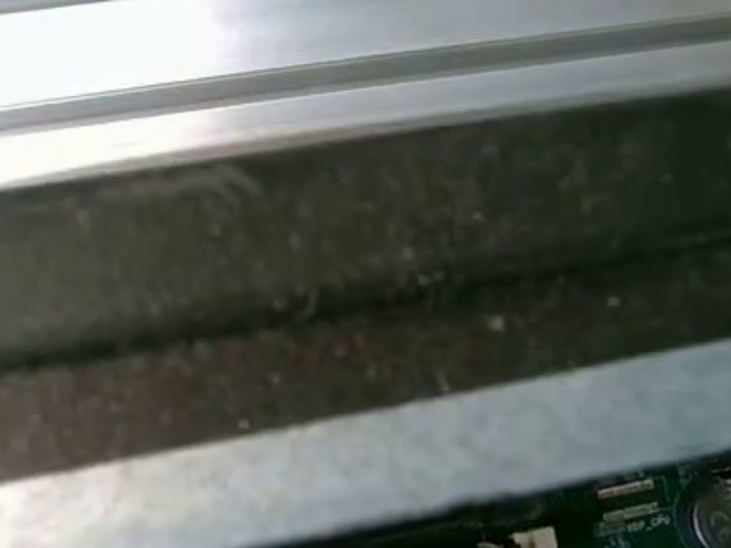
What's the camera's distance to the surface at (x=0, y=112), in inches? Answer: 8.2
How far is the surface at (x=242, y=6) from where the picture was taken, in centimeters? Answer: 23.0
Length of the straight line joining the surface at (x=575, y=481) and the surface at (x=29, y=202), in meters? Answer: 0.029
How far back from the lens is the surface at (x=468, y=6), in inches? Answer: 9.5
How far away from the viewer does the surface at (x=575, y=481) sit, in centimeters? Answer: 3.6
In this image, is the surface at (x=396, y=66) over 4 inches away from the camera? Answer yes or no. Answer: Yes
